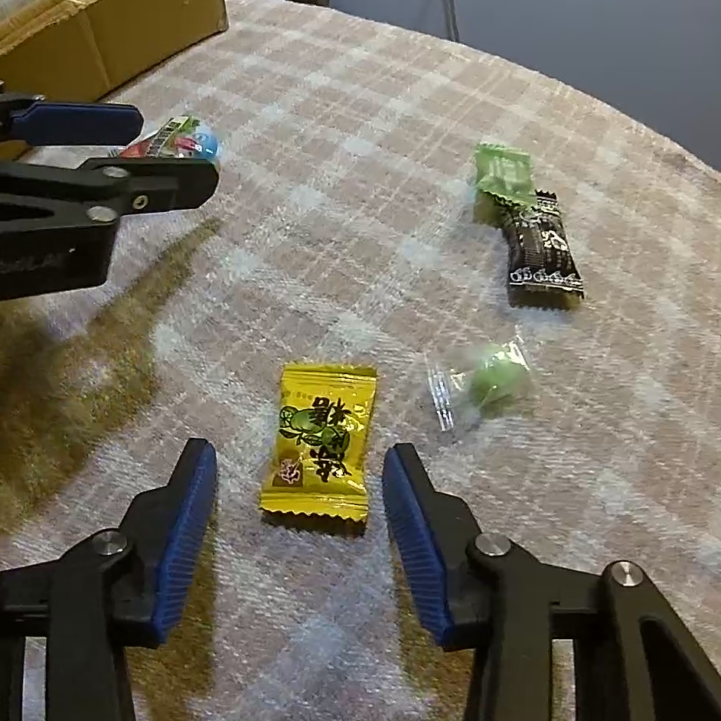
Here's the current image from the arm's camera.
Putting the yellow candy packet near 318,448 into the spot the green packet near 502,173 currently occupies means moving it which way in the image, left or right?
Right.
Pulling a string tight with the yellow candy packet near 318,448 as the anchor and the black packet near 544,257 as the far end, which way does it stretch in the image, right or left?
Right.
